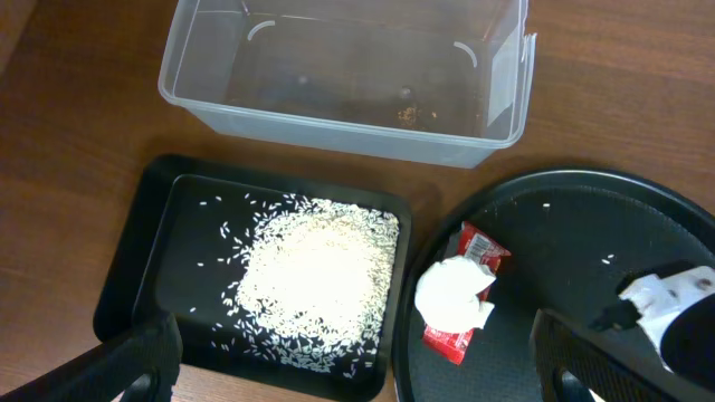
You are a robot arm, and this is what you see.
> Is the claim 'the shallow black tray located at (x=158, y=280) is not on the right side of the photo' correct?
yes
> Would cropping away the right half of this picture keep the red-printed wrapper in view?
no
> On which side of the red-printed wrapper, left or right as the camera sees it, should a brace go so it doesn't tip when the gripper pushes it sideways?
right
